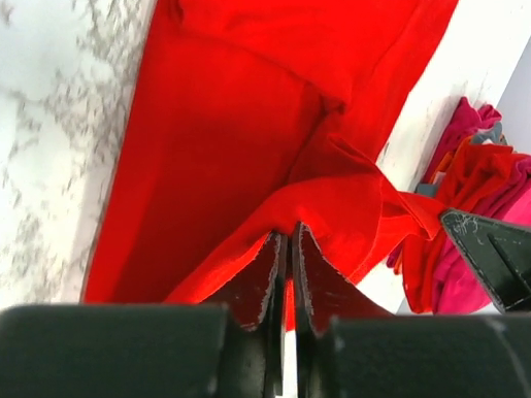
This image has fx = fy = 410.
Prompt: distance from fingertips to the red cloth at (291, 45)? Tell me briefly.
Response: The red cloth at (291, 45) sits 10.6cm from the gripper's fingertips.

